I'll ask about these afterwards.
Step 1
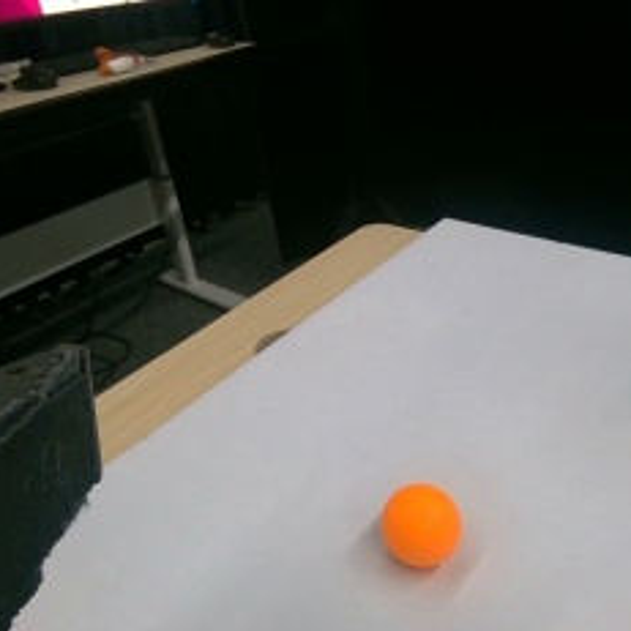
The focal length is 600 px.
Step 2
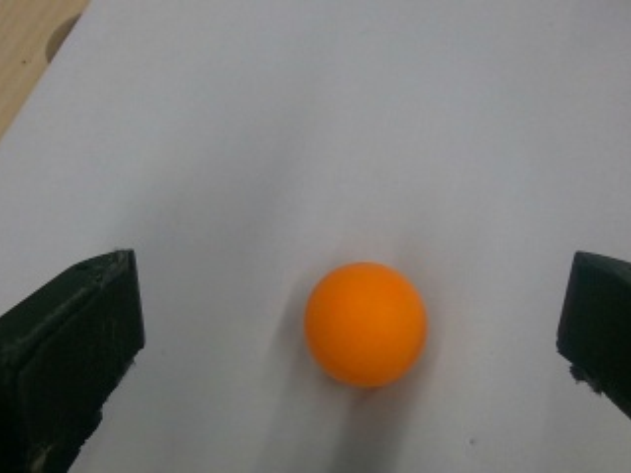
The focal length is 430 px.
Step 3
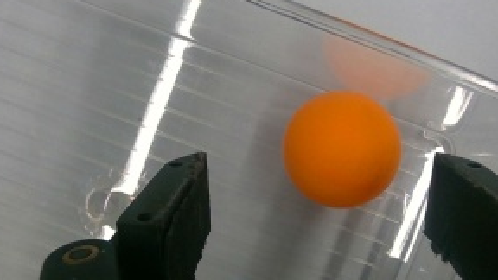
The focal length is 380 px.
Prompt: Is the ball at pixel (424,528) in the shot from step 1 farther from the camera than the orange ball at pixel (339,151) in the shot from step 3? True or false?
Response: true

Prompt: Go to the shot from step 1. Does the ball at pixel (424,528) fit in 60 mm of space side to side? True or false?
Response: true

